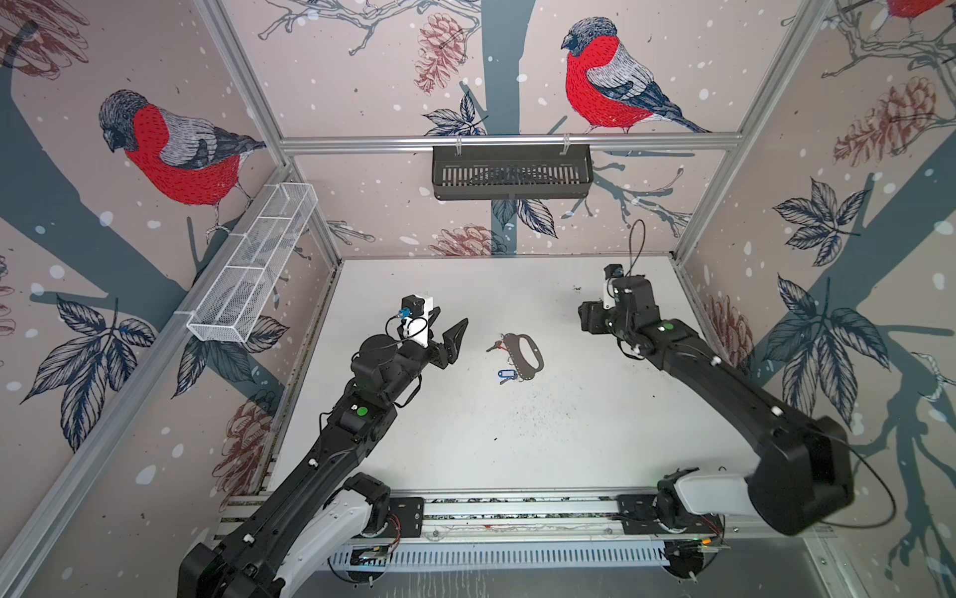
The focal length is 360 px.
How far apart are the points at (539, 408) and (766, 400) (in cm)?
51.9
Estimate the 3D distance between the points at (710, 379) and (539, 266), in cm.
75.8
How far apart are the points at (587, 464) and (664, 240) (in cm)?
78.2
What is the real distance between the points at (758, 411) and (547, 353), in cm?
57.5
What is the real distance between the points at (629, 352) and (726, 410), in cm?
43.9
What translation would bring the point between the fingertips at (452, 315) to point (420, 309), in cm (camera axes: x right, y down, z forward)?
-4.2, -1.8, -12.1
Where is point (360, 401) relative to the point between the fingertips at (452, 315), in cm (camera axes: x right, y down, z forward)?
-13.0, 12.6, -15.5
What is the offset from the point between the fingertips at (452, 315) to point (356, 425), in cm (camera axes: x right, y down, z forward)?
-12.5, 15.0, -18.8
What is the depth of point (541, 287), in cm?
116.9
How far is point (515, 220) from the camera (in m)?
1.201
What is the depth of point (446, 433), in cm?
86.9
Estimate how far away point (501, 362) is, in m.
0.990
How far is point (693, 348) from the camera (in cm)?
55.4
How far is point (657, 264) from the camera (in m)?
1.232
